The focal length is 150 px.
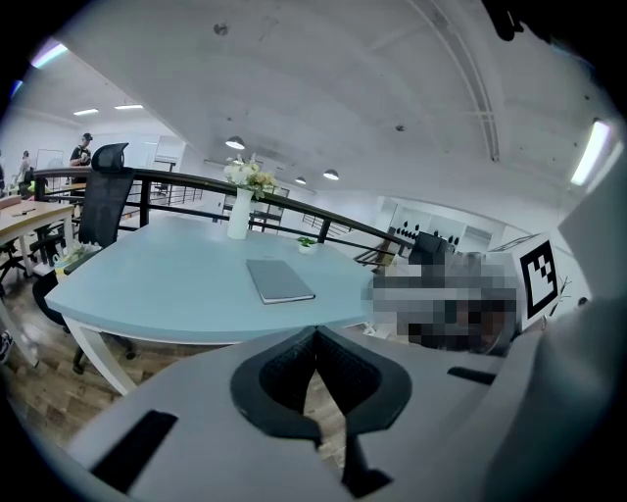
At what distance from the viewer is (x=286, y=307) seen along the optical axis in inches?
13.53

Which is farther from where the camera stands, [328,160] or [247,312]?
[328,160]

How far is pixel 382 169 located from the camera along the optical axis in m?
3.844

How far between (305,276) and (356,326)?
24.7cm

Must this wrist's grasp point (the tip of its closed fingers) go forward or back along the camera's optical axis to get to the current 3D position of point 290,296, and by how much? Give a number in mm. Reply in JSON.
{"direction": "forward", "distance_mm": 263}

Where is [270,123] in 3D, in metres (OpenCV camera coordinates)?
(-1.269, -3.876, 3.534)

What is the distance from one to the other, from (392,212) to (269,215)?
205.02 inches

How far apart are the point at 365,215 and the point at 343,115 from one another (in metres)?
3.263

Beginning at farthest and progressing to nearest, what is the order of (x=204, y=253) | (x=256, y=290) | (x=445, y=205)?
(x=445, y=205) > (x=204, y=253) > (x=256, y=290)

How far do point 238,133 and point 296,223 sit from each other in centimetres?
407.8

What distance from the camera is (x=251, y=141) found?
14.178 ft

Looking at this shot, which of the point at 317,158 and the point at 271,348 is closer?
the point at 271,348

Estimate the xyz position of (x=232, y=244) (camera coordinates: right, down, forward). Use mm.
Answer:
(-347, -32, 594)

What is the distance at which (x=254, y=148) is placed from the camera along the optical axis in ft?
15.354

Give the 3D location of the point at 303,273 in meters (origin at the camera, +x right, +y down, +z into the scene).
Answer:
(-0.038, 0.081, 0.561)

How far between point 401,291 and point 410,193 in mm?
4321

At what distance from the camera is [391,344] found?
0.069 m

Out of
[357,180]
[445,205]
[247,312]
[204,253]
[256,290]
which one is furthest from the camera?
[357,180]

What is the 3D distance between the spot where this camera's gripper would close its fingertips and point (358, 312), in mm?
350

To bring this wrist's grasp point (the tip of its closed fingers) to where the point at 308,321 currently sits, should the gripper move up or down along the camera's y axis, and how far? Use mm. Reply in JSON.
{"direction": "down", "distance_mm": 105}

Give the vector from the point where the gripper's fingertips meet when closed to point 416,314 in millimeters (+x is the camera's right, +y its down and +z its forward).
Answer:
(84, 2, 1)

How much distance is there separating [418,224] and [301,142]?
5.019 meters

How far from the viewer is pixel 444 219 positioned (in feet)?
12.977

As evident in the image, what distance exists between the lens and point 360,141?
3556mm

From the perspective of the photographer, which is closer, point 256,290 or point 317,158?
point 256,290

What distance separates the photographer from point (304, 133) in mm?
3828

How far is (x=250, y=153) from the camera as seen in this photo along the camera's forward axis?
4.935 metres
